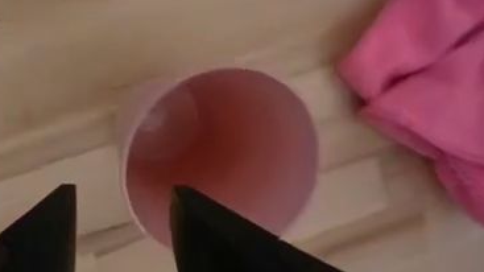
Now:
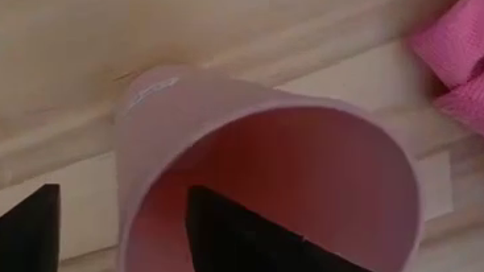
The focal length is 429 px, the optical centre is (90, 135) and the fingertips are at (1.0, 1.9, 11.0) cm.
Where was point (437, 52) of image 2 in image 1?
[355, 72]
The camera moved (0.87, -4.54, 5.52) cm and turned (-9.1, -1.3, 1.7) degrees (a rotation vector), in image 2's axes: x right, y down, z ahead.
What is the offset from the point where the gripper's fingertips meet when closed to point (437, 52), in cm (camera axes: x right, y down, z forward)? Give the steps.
Match in image 1: (355, 72)
Lens distortion: small
Without the rotation = (355, 72) rotated by (9.1, 1.3, -1.7) degrees = (376, -10)
Disparity in y = -10 - 52 = -62 px
Pixels from centre = -10 - 135 = -145 px
Depth = (focal length * move down - pixels from centre * move ahead) / disparity = (429 * (-4.54) - (-145) * 5.52) / (-62) = (-1947.66 - (-800.4)) / (-62) = -1147.26 / (-62) = 18.5 cm
Right of the camera ~ 15.2 cm
Down from the camera ~ -3.6 cm
From the fingertips = (right, down, depth) - fingertips = (15.2, -3.6, 18.5) - (1.0, 1.9, 11.0) = (14.2, -5.5, 7.5) cm
Between the fingers? no
